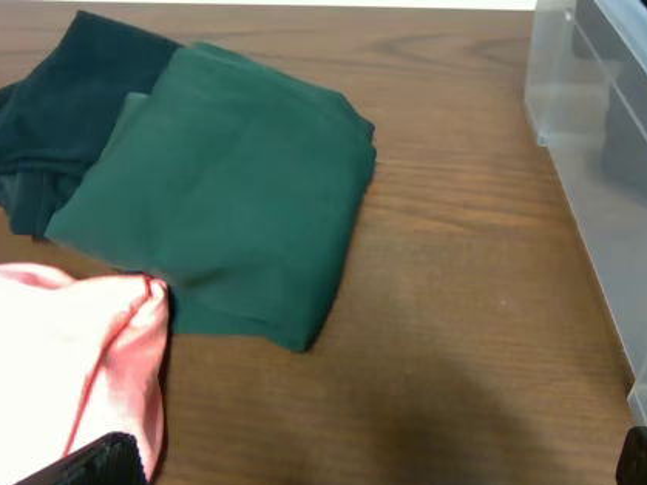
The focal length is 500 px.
Tell me how wide the green garment seen at (215, 203) is. [metres]
0.125
What is the distance between the camera and the black garment seen at (22, 149)? [metres]
0.321
How far does the camera sit from the pink garment seen at (16, 349)? [metres]
0.200
